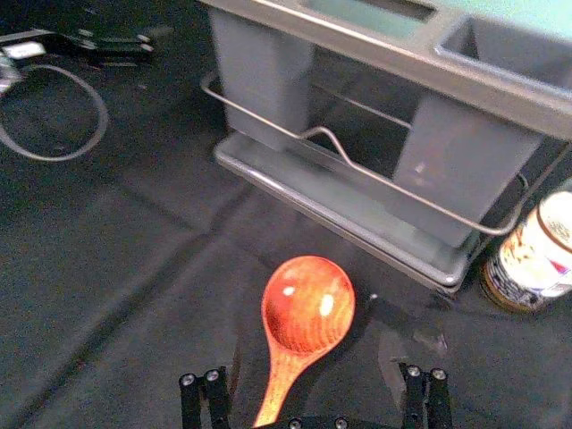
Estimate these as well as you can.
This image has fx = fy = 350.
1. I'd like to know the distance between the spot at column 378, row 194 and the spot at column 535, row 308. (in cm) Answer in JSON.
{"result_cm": 14}
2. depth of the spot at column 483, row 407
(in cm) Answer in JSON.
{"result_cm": 23}
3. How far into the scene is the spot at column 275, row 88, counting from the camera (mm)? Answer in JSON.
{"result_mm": 244}
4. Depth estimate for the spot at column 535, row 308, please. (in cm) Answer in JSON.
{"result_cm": 24}
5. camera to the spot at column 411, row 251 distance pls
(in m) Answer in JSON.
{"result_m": 0.28}
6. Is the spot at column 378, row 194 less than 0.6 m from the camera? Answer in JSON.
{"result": true}
